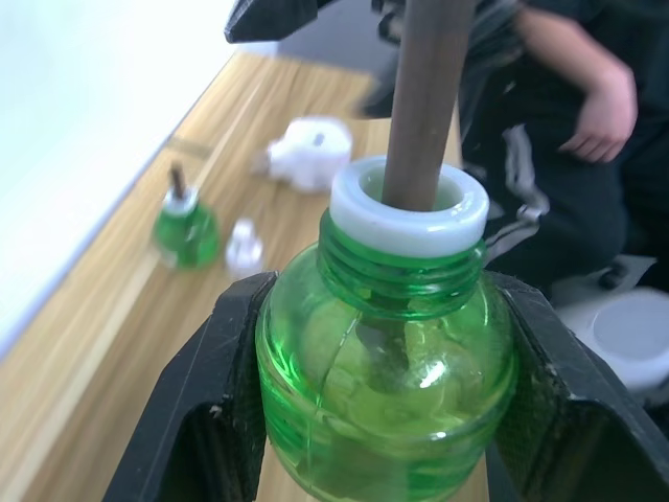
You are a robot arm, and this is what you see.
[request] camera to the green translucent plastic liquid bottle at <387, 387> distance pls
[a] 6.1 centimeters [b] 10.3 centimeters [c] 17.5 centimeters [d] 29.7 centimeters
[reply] a
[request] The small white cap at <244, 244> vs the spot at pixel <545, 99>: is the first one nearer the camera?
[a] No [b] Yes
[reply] b
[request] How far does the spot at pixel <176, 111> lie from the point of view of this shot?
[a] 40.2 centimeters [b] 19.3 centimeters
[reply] a
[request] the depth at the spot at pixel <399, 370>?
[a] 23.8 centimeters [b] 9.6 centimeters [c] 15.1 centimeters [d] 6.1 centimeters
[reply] d
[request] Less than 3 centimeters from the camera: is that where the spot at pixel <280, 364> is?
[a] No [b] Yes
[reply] a
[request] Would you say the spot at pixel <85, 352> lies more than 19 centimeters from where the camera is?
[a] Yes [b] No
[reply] a
